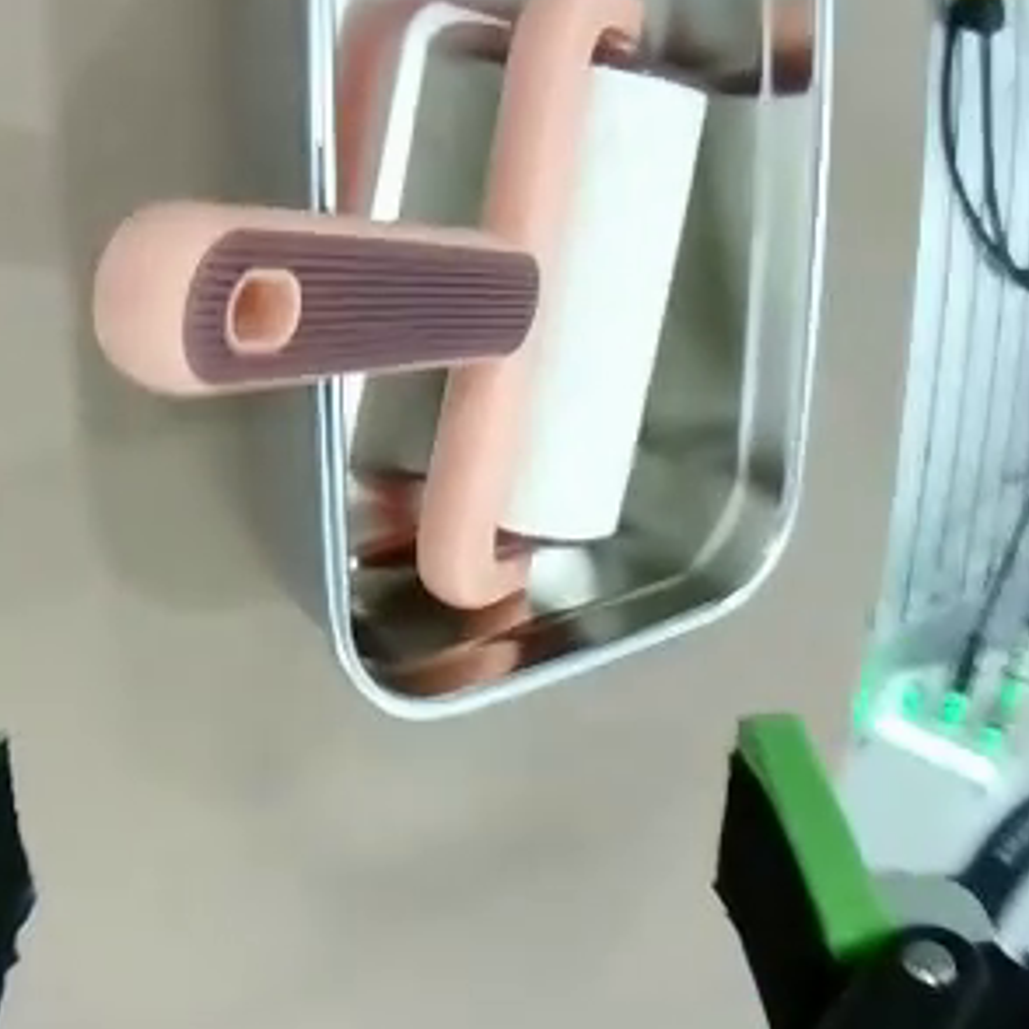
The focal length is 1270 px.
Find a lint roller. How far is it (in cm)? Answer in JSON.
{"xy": [211, 295], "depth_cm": 15.3}
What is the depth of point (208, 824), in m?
0.298
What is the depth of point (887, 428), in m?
0.395
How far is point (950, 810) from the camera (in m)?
0.599
